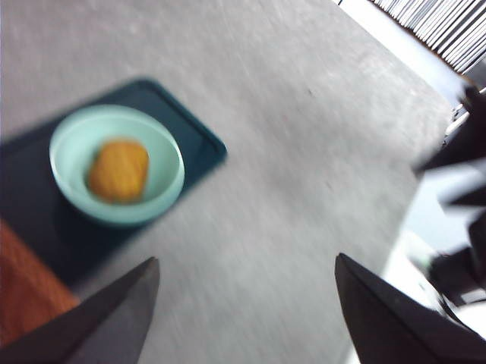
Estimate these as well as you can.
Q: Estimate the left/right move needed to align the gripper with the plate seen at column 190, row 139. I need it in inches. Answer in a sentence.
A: Relative to the jaws, the side-to-side position of the plate seen at column 190, row 139 is 3.1 in to the left.
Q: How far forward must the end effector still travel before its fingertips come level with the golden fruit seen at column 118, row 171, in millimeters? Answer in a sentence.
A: The forward offset of the golden fruit seen at column 118, row 171 from the gripper's fingertips along the tool axis is 221 mm.
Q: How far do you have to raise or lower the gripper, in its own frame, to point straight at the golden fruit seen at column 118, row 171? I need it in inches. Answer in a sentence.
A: The up/down move of the end effector in its own frame that lines it up with the golden fruit seen at column 118, row 171 is 1.5 in down.
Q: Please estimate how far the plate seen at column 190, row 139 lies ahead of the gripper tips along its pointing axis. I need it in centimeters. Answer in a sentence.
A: Counting only the direction the gripper points, the plate seen at column 190, row 139 is ahead of the jaw tips by 34.6 cm.
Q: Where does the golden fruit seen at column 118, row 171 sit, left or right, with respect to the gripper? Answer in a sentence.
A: Measured against the claw, the golden fruit seen at column 118, row 171 lies left.
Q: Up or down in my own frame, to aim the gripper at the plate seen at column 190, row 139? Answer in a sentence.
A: In the gripper's frame, the vertical direction toward the plate seen at column 190, row 139 is down.
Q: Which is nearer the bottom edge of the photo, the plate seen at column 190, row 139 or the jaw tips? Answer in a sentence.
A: The jaw tips are closer to the bottom edge than the plate seen at column 190, row 139.
